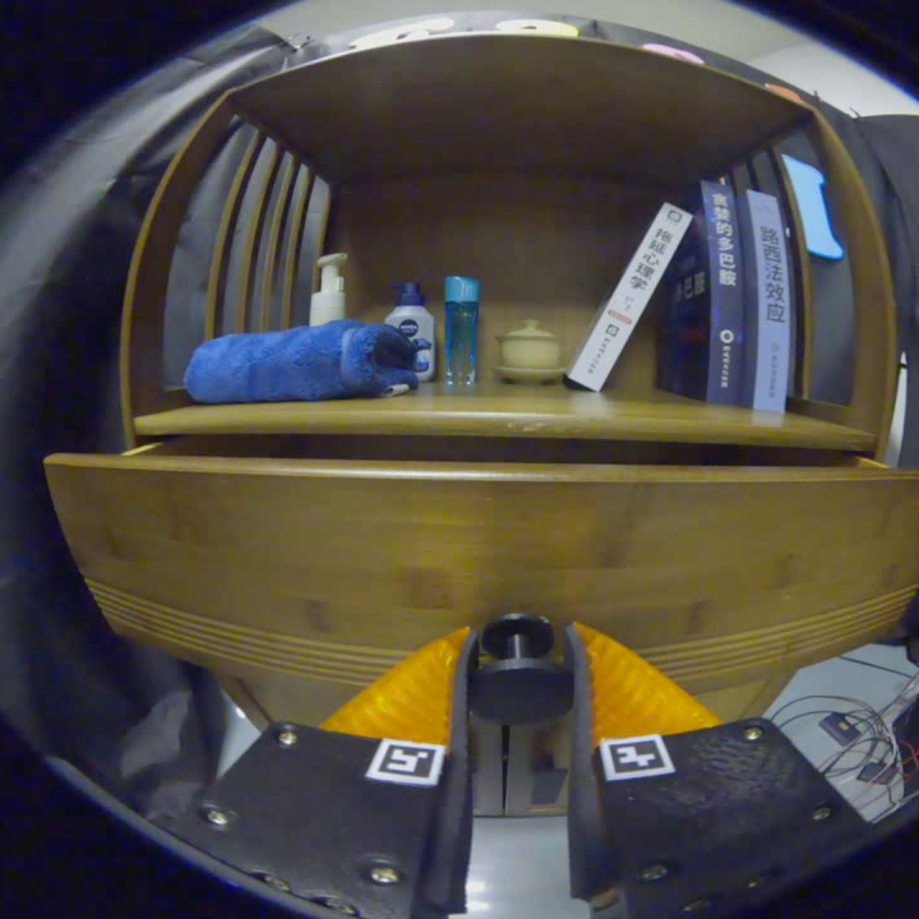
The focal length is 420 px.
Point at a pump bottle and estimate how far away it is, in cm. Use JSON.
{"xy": [327, 289], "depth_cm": 39.8}
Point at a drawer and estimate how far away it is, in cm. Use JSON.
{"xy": [503, 548], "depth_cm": 15.1}
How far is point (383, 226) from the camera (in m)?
0.452
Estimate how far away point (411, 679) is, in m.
0.109
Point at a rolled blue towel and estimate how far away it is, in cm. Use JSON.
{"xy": [299, 363], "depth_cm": 24.0}
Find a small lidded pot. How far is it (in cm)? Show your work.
Location: (529, 346)
Endpoints: (498, 351), (560, 351)
Size in the image = 560 - 498 = 62 px
Physical size: about 6.7 cm
Depth = focal length * physical size / size in the image = 420 * 6.7 / 62 = 45.4 cm
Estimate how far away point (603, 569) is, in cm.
15.4
